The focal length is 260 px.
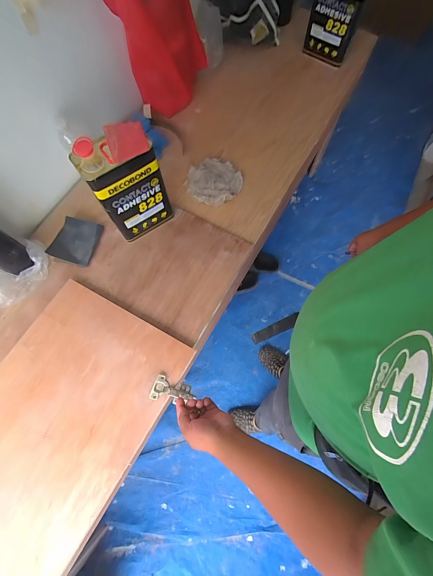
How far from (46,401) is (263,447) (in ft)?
1.75

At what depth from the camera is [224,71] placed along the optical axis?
3.312 ft

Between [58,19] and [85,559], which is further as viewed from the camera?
[85,559]

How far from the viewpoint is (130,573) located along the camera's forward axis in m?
0.94

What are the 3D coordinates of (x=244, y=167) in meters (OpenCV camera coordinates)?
(0.101, -0.386, 0.900)

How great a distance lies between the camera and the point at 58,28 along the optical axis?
27.49 inches

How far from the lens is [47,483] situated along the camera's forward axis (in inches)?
21.63

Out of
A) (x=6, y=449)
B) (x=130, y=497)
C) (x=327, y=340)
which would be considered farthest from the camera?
(x=130, y=497)

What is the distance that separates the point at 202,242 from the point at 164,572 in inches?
51.32

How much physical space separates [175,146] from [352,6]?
27.94 inches

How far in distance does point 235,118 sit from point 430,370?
106.1cm

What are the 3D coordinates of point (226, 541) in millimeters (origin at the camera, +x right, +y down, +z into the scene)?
(43, 1077, 964)

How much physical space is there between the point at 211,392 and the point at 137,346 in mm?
676

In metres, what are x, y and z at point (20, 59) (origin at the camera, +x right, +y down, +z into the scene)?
(-0.529, -0.611, 0.818)

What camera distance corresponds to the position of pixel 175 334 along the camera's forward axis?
0.69 meters

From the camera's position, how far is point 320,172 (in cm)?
161.6

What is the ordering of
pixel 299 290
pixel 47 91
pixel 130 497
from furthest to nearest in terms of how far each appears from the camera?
pixel 299 290, pixel 130 497, pixel 47 91

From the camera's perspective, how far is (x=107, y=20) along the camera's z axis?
29.19 inches

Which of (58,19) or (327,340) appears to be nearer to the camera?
(327,340)

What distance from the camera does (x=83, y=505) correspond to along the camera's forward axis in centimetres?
53.0

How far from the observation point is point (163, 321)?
0.70 m

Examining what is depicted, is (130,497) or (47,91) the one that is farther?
(130,497)

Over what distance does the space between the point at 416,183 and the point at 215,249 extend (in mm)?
1511
